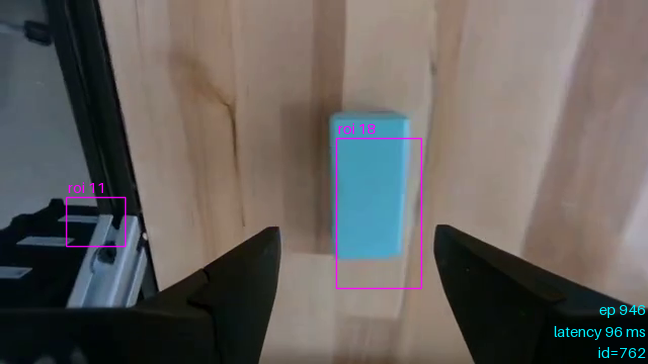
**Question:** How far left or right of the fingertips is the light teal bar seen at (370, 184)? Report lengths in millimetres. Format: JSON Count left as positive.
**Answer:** {"left_mm": -6}

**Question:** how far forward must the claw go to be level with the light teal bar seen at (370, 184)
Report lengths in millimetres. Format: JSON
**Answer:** {"value_mm": 29}

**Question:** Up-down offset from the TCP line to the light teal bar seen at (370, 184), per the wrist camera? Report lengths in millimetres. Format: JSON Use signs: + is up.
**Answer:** {"up_mm": 8}

